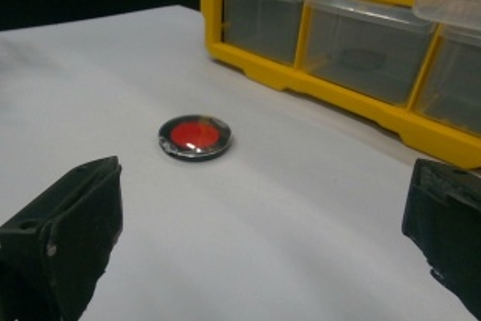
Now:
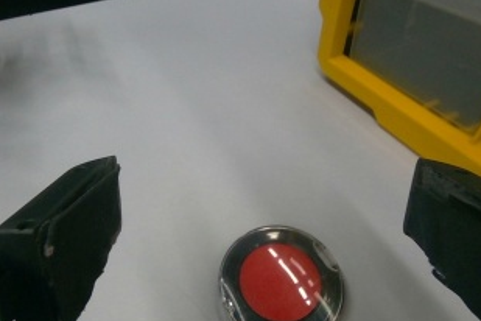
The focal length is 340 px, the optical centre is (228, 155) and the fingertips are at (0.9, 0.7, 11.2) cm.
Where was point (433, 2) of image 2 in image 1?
out of view
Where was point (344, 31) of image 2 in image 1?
[219, 27]
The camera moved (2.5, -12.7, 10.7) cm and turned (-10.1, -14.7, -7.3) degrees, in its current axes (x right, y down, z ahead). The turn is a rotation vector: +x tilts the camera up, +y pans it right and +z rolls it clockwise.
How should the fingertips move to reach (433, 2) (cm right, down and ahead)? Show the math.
Match in image 1: out of view, so can't triangulate
Depth ~ 18.8 cm
Right of the camera ~ 11.5 cm
Down from the camera ~ -8.6 cm
Offset = (right, down, depth) - fingertips = (11.5, -8.6, 18.8) - (0.9, 0.7, 11.2) = (10.6, -9.3, 7.6) cm
Would closing now pinch that exact spot? no
